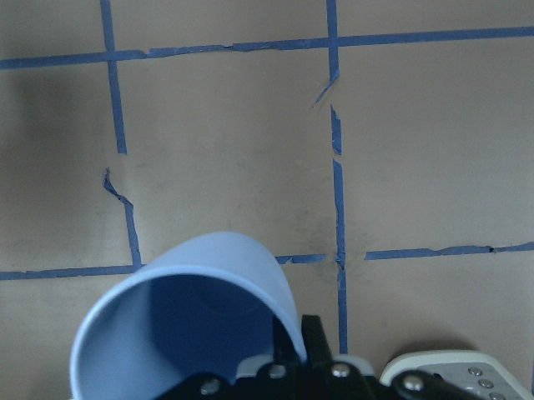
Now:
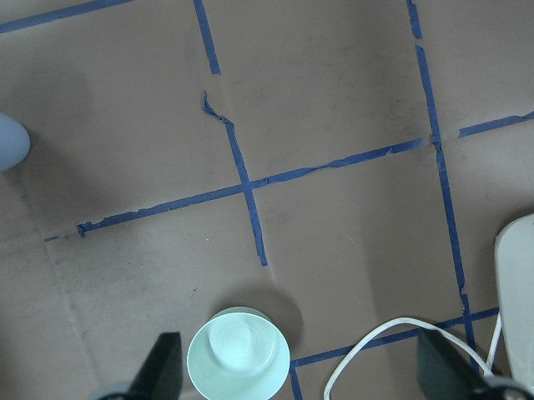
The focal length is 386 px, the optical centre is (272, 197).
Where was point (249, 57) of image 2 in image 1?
[158, 142]
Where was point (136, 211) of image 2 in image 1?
[24, 271]
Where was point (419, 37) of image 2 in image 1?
[338, 153]
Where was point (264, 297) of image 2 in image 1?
hidden
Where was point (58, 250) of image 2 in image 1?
out of view
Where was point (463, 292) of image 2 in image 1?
out of view
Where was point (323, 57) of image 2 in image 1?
[235, 155]
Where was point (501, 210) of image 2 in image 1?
[398, 339]
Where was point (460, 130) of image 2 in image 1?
[368, 253]
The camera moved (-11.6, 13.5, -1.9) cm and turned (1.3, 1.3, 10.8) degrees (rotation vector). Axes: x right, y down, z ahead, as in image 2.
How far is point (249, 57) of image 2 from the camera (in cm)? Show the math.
Match in image 1: (158, 142)
Lens distortion: small
With the camera's turn undone = (158, 142) rotated by (-1.3, -1.3, -10.8) degrees = (141, 174)
Parallax in y = 174 − 57 = 117 px
Pixels from centre = 174 − 197 = -23 px
Depth = (focal length × move down − pixels from centre × move ahead) / parallax = (386 × 13.5 − (-23) × (-1.9)) / 117 = (5211 − 43.7) / 117 = 5167.3 / 117 = 44.2 cm
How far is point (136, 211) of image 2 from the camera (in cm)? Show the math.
Match in image 1: (24, 271)
Lens distortion: small
With the camera's turn undone = (24, 271) rotated by (-1.3, -1.3, -10.8) degrees = (30, 328)
Parallax in y = 328 − 211 = 117 px
Pixels from centre = 328 − 197 = 131 px
Depth = (focal length × move down − pixels from centre × move ahead) / parallax = (386 × 13.5 − 131 × (-1.9)) / 117 = (5211 − (-248.9)) / 117 = 5459.9 / 117 = 46.7 cm
